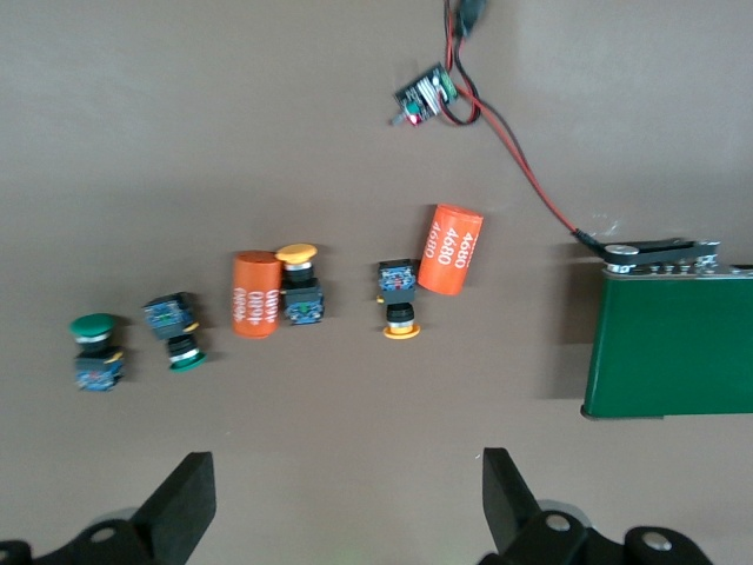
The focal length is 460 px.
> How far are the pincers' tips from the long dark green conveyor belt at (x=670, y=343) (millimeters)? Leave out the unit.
402
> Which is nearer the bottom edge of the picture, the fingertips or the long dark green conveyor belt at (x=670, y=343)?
the fingertips
